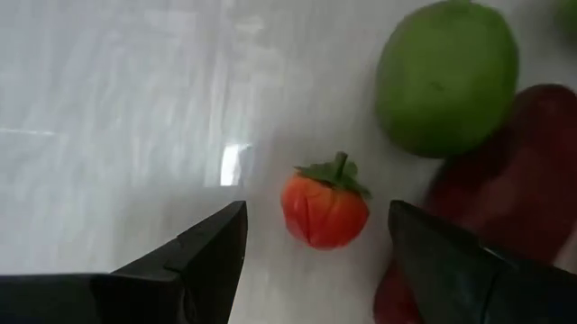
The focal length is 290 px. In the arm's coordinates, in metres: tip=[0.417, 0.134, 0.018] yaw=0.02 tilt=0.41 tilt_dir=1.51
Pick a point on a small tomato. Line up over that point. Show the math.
Small tomato: at (325, 210)
Going straight down, the gripper lands at: (318, 215)
Error right in the image: about 0.000 m
Error up in the image: about 0.003 m
Image right, in the arm's axes = (cos(yaw), sin(yaw)) = (cos(0.02), sin(0.02)) = (1.000, 0.020)
Image up, in the arm's axes = (-sin(yaw), cos(yaw)) = (-0.020, 1.000)
Move = error right * image right + error up * image up = 0.000 * (1.000, 0.020) + 0.003 * (-0.020, 1.000) = (0.000, 0.003) m
Goal = tip + move = (0.417, 0.134) + (0.000, 0.003) = (0.417, 0.137) m
Length of the move = sqrt(0.000^2 + 0.003^2) = 0.003 m
Lined up before moving (within 0.02 m)? 0.003 < 0.02, so yes
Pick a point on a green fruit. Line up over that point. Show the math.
Green fruit: at (447, 76)
Going straight down, the gripper lands at: (318, 215)
Error right in the image: about 0.035 m
Error up in the image: about 0.043 m
Image right, in the arm's axes = (cos(yaw), sin(yaw)) = (cos(0.02), sin(0.02)) = (1.000, 0.020)
Image up, in the arm's axes = (-sin(yaw), cos(yaw)) = (-0.020, 1.000)
Move = error right * image right + error up * image up = 0.035 * (1.000, 0.020) + 0.043 * (-0.020, 1.000) = (0.034, 0.044) m
Goal = tip + move = (0.417, 0.134) + (0.034, 0.044) = (0.451, 0.178) m
Length of the move = sqrt(0.034^2 + 0.044^2) = 0.056 m
Lined up before moving (within 0.02 m)? 0.056 >= 0.02, so no
